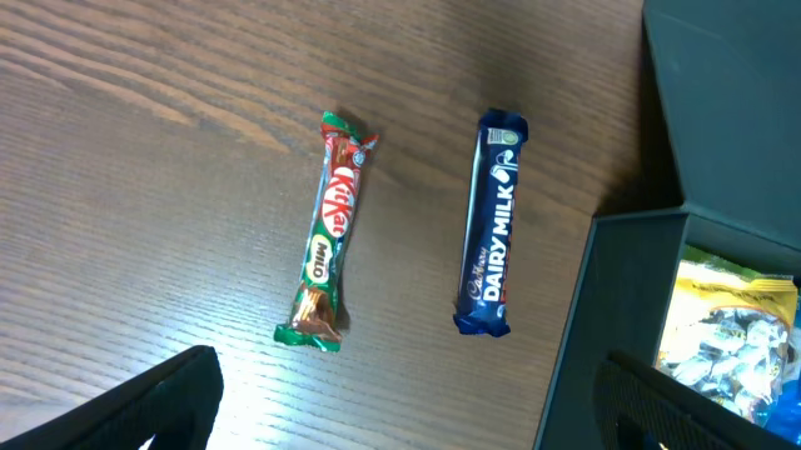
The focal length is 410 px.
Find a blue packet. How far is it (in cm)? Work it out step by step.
Position in the image: (479, 318)
Endpoints: (481, 332), (501, 110)
Size in pixels = √((501 - 481)² + (332 - 110)²) = 223 px
Real size ≈ 14.2 cm
Distance = focal length × real size / size in pixels = 410 × 14.2 / 223 = 26.1 cm
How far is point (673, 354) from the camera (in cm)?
23.9
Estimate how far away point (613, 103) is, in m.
0.296
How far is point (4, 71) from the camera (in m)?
0.241
